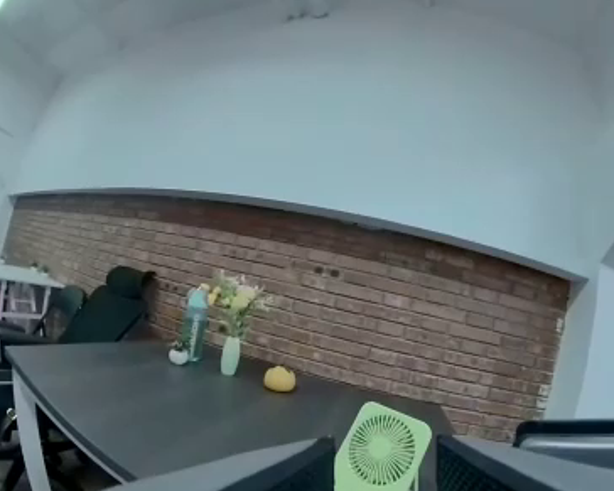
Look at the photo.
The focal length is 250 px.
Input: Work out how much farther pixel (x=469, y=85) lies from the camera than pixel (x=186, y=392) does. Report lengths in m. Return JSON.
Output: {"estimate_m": 0.466}
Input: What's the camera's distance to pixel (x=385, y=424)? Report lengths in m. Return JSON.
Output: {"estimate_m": 0.328}
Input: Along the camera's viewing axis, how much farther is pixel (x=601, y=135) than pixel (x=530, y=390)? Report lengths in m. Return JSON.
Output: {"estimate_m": 0.111}
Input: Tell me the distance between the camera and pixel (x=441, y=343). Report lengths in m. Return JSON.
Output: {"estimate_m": 0.880}
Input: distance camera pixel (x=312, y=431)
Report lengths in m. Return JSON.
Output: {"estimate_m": 0.511}
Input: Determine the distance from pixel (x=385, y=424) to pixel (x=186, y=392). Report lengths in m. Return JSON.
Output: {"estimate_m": 0.541}
